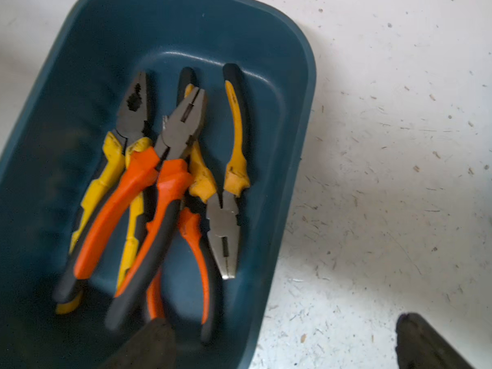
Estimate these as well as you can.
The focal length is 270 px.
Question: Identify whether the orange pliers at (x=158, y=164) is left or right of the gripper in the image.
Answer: left

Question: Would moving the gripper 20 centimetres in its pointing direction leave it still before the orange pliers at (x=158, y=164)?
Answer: no

